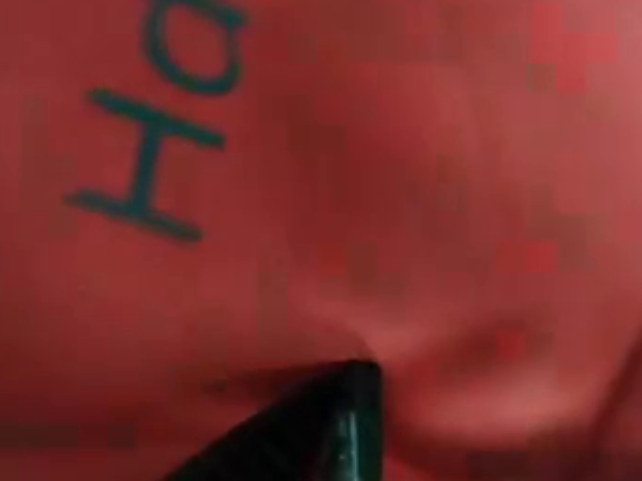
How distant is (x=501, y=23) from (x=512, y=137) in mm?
15

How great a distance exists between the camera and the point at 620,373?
0.387 ft

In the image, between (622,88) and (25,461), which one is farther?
(25,461)

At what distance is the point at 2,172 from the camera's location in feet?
0.386

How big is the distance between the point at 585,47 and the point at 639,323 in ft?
0.130

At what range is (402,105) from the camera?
0.111 metres

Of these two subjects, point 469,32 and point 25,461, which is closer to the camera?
point 469,32

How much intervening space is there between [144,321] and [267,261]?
0.064ft

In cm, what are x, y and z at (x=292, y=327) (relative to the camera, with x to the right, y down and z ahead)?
(-0.4, 1.2, 12.2)

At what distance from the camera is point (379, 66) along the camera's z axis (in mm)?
110

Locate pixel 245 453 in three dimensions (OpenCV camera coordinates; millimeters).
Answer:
(-9, 27, 107)

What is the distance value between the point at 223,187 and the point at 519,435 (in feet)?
0.185

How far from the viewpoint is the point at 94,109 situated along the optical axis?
0.115m

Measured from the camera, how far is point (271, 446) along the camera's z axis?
10.9 cm

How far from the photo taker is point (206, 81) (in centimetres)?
11.3

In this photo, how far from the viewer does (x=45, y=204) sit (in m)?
0.119

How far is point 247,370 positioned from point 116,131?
0.038m

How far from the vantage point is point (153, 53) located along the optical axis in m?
0.112

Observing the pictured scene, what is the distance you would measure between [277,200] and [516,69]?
0.119 ft

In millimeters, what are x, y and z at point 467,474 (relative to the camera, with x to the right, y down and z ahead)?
(22, 36, 127)
